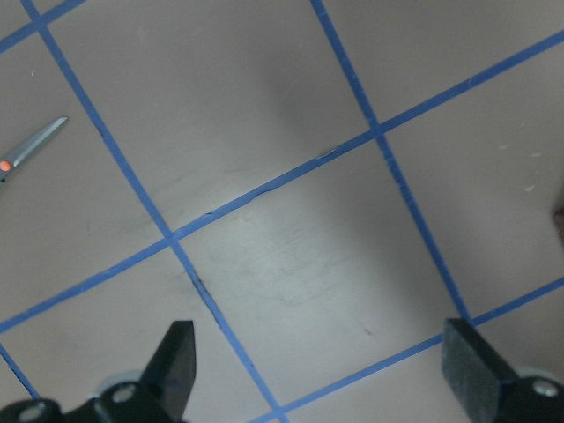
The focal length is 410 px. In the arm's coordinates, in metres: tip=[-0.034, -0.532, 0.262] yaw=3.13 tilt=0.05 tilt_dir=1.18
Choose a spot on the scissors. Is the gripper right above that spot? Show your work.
Scissors: at (11, 162)
Where the gripper would land: (301, 228)
Offset right in the image ~ -0.298 m
Offset up in the image ~ 0.070 m
Image right, in the arm's axes = (cos(yaw), sin(yaw)) = (cos(3.13), sin(3.13)) = (-1.000, 0.012)
Image up, in the arm's axes = (-sin(yaw), cos(yaw)) = (-0.012, -1.000)
Move = offset right * image right + offset up * image up = -0.298 * (-1.000, 0.012) + 0.070 * (-0.012, -1.000) = (0.297, -0.074) m
Target = tip + move = (-0.034, -0.532) + (0.297, -0.074) = (0.263, -0.606) m
Distance to move = sqrt(0.297**2 + (-0.074)**2) = 0.306 m
Lined up (within 0.02 m)? 0.306 >= 0.02, so no
